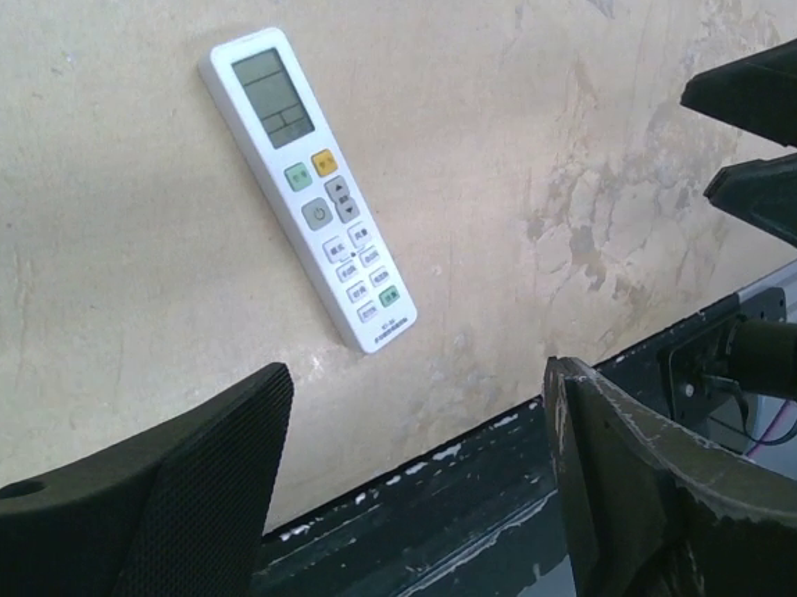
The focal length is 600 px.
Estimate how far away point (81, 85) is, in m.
0.22
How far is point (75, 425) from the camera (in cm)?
22.5
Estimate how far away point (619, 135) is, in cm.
42.3
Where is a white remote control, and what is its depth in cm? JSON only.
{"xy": [250, 68], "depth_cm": 24.2}
